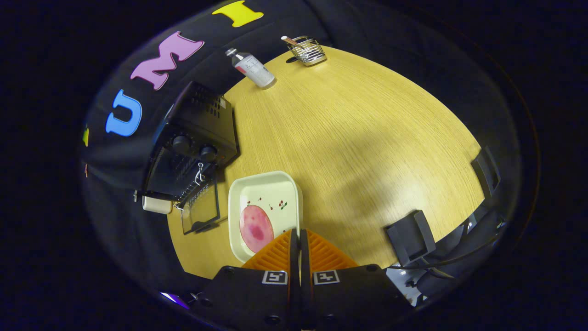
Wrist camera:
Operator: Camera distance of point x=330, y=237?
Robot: 20.2 centimetres
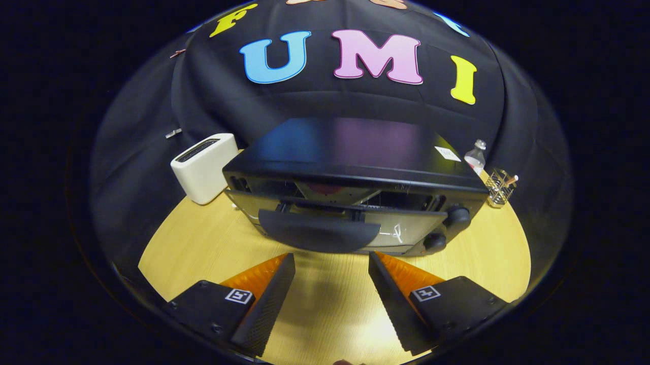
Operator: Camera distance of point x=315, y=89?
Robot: 58.4 centimetres
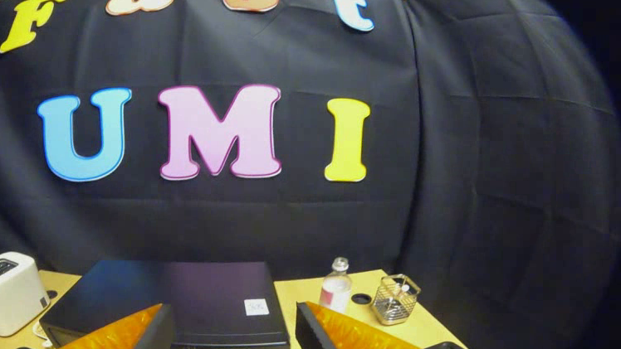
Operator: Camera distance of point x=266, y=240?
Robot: 88.2 centimetres
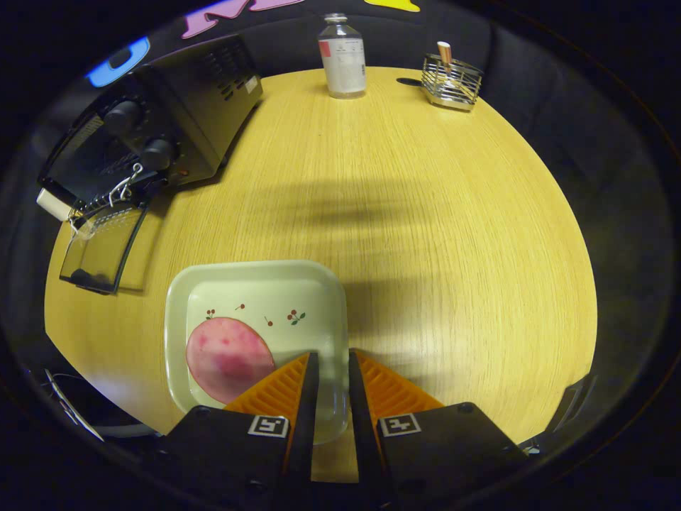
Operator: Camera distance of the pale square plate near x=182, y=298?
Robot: 17.0 centimetres
